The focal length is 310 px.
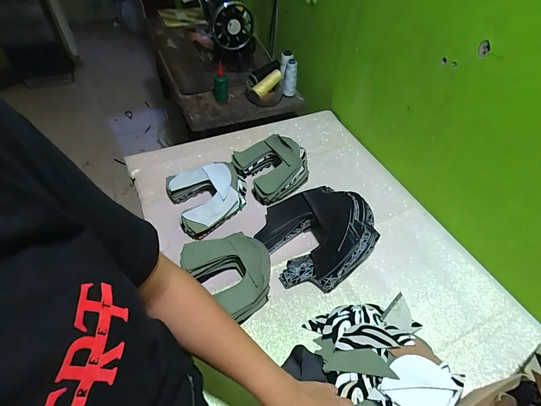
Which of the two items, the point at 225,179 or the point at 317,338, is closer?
the point at 317,338

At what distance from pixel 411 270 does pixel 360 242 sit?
0.150 meters

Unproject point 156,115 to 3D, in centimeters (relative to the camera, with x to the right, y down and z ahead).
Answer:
(-77.6, -59.8, 209.0)

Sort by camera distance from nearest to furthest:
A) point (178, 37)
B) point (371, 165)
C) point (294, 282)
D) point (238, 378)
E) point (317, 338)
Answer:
point (238, 378)
point (317, 338)
point (294, 282)
point (371, 165)
point (178, 37)

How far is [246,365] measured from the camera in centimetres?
35.7

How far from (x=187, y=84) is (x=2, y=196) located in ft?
3.112

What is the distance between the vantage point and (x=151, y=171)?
0.742m

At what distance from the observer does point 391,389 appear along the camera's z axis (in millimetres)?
452

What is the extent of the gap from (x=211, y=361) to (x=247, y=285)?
7.44 inches

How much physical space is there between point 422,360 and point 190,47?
45.99 inches

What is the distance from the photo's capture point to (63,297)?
166mm

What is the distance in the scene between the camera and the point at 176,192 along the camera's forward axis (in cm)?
67.5

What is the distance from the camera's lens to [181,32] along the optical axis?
1190mm

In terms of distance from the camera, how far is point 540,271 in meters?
0.550

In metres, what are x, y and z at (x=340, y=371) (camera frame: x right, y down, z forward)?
(0.108, 0.259, 0.471)

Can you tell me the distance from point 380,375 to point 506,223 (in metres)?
0.373

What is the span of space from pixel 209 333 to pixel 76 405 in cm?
20.2

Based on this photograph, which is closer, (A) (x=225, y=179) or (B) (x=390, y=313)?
(B) (x=390, y=313)

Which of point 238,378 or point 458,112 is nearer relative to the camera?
point 238,378

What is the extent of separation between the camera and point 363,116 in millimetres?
902

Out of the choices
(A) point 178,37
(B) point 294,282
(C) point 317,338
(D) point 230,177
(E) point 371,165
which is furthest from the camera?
(A) point 178,37

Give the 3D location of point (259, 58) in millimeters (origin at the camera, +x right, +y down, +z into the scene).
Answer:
(-40, -533, 1134)

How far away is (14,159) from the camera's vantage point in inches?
6.70
